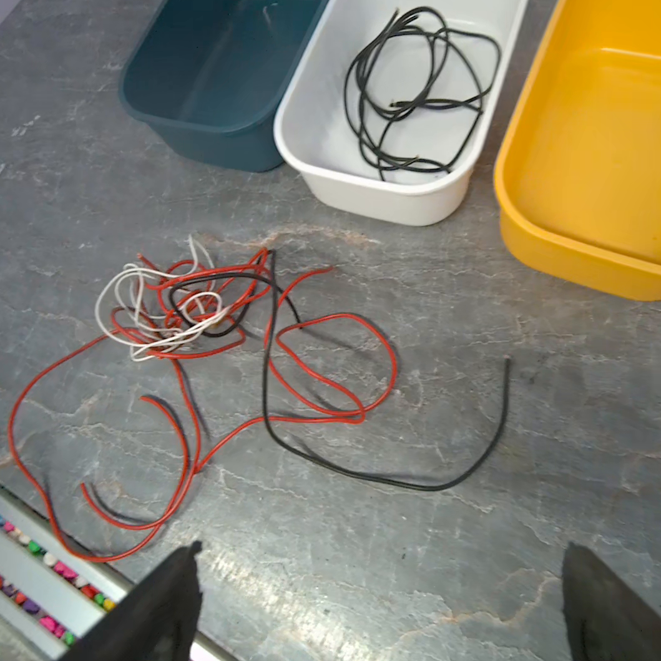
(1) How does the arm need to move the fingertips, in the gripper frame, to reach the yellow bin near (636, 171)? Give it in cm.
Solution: The end effector reaches the yellow bin near (636, 171) with its fingertips after moving 21.3 cm right, 4.2 cm up and 29.4 cm forward.
